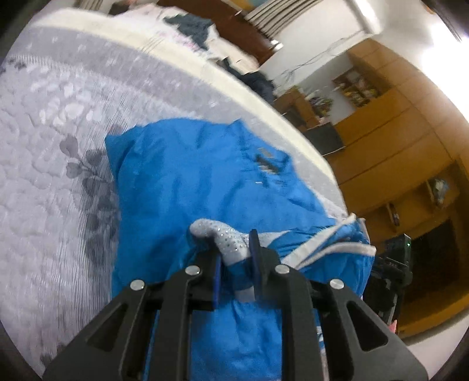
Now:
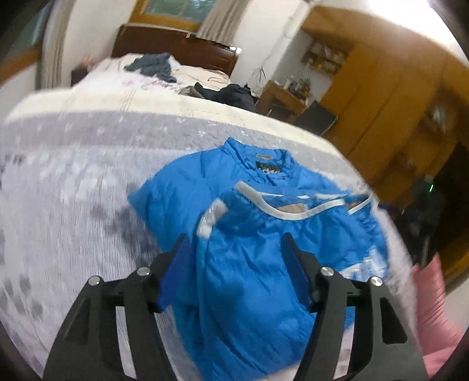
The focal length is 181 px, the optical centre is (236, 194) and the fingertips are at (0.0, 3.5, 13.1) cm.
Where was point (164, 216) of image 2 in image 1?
[138, 175]
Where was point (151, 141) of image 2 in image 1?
[158, 91]
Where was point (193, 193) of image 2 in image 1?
[181, 161]
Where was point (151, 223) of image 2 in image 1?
[120, 178]
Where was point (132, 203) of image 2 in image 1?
[107, 147]
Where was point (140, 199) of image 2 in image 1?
[118, 145]
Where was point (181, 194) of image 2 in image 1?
[167, 156]
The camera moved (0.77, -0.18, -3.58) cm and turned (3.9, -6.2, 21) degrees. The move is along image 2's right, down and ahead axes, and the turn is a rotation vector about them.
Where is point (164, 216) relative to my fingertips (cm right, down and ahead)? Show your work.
In image 1: (138, 175)
Lens distortion: too large to triangulate
Estimated depth: about 16.8 cm
Right of the camera: about -7.1 cm
Down from the camera: about 2.2 cm
From the fingertips = (right, down, depth) - fingertips = (-7.1, 2.2, 16.8) - (0.0, 3.5, 13.1) = (-7.1, -1.3, 3.7) cm
If I closed now, would that point be between the fingertips? no
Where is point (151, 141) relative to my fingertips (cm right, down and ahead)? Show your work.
In image 1: (158, 91)
Lens distortion: too large to triangulate
Estimated depth: about 30.3 cm
Right of the camera: about -15.9 cm
Down from the camera: about -9.8 cm
From the fingertips = (right, down, depth) - fingertips = (-15.9, -9.8, 30.3) - (0.0, 3.5, 13.1) = (-15.9, -13.3, 17.2) cm
If I closed now, would that point be between the fingertips? no
